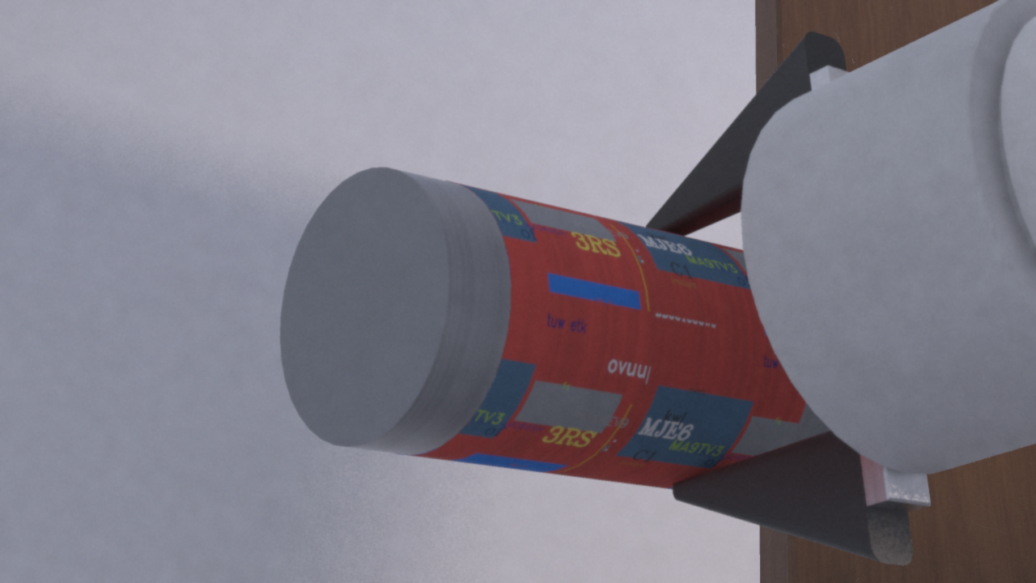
At what distance from the camera does the bottle seen at 527,337 appear (mm)? -> Roughly 409 mm
Is the surface at 38,455 more distant from the camera than 2000 mm? Reply YES or NO. -> NO
How much distance separates the camera from the surface at 674,187 (mm)? -> Roughly 1982 mm
I want to know how far the surface at 692,380 is from the camera. Answer in mm. -> Roughly 438 mm
Need depth of the surface at 917,271 from the camera. Answer in mm. -> Roughly 374 mm
